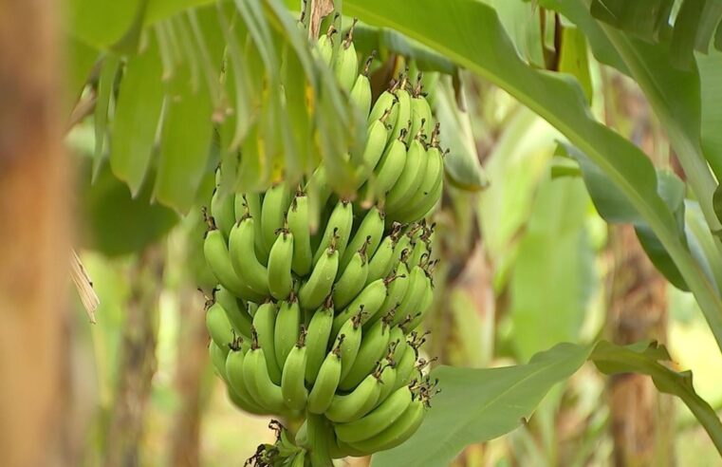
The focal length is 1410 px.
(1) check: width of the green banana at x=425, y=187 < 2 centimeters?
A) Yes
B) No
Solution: B)
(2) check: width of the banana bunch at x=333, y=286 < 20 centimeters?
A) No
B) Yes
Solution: A)
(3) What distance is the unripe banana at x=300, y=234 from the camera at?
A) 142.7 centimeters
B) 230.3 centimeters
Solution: B)
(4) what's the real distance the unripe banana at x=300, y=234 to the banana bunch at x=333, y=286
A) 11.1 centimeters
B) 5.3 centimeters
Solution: A)
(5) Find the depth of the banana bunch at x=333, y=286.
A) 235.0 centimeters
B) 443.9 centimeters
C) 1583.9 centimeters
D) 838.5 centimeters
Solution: A)
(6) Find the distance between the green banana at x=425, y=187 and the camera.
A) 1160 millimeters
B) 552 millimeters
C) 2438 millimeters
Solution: C)
